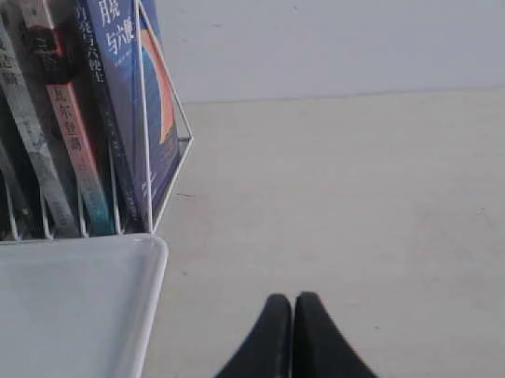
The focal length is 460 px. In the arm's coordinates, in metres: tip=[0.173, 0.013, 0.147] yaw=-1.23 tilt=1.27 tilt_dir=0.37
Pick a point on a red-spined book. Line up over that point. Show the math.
Red-spined book: pixel (50, 22)
Going straight down, the gripper lands: below the picture
Gap right in the picture ≈ -0.166 m
Gap up in the picture ≈ 0.252 m
Picture right, in the arm's axes = (cos(yaw), sin(yaw)) = (cos(-1.23), sin(-1.23)) = (0.334, -0.942)
Picture up, in the arm's axes = (-sin(yaw), cos(yaw)) = (0.942, 0.334)
Move = gap right × picture right + gap up × picture up = -0.166 × (0.334, -0.942) + 0.252 × (0.942, 0.334) = (0.182, 0.241) m
Target = tip + move = (0.173, 0.013) + (0.182, 0.241) = (0.355, 0.254) m
Length of the move = √(0.182² + 0.241²) = 0.302 m
Lined up before moving (within 0.02 m)? 0.302 ≥ 0.02, so no
